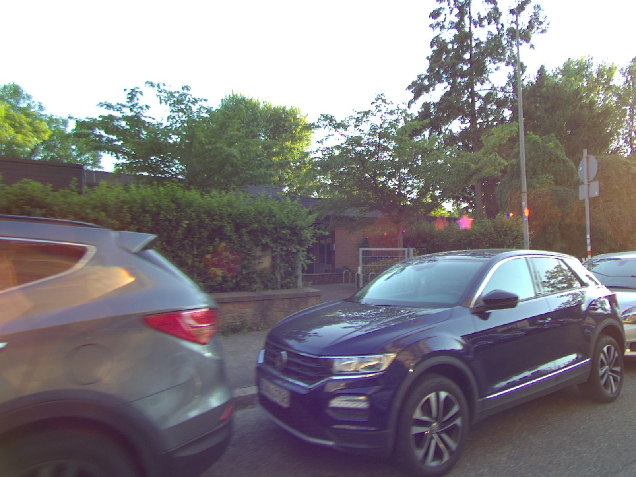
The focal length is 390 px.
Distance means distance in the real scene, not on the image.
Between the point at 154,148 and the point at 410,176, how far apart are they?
8.09 m

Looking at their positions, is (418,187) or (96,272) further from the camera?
(418,187)

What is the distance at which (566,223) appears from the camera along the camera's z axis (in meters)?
16.3

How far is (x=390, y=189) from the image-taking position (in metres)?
13.5

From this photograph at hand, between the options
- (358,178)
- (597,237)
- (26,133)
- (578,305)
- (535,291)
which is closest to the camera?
(535,291)

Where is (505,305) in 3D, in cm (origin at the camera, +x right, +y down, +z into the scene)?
(149, 52, 309)

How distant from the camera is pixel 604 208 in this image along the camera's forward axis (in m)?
15.3

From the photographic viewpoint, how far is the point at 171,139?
918 centimetres

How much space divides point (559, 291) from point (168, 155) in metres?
8.19

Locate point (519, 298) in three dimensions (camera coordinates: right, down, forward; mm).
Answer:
(1779, 512, 3416)

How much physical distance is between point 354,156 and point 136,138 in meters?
6.26

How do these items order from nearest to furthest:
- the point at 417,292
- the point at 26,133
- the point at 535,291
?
the point at 535,291
the point at 417,292
the point at 26,133

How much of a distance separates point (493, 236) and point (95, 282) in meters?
11.8

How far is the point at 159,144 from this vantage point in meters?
9.49

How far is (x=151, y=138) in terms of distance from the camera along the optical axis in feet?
29.3

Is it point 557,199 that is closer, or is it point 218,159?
point 218,159

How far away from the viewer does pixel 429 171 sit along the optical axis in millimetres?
14235

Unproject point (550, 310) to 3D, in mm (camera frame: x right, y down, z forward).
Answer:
(2145, 639, 3562)

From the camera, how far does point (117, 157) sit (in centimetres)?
1023

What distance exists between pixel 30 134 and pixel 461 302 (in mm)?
39616

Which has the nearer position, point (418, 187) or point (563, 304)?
point (563, 304)

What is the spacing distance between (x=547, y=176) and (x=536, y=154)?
1.20 metres

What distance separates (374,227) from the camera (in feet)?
46.5
